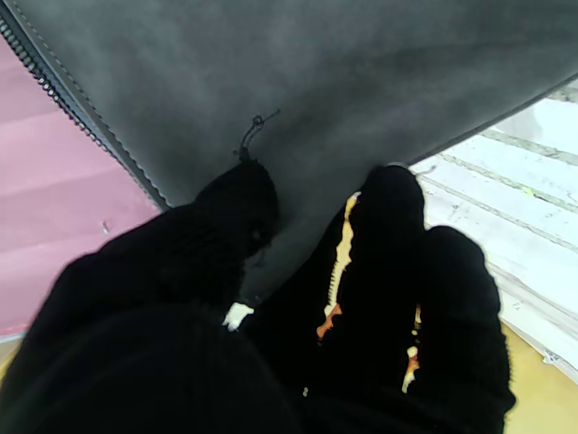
The segment joining the surface at (111, 345) and the surface at (207, 107) has a length of 9.3cm.
The surface at (553, 162) sits 23.0cm from the camera.
The z-distance from the camera to the surface at (207, 107) is 12.4cm.
Seen from the camera, the surface at (111, 345) lies at a depth of 5.0cm.
Looking through the camera, the surface at (286, 198) is about 12.1cm away.
Of the surface at (306, 128) and the surface at (535, 344), the camera is farther from the surface at (535, 344).
From where the picture was taken, the surface at (185, 128) is about 12.4cm away.
Straight-line distance, the surface at (185, 128) to the surface at (553, 162): 21.4cm.
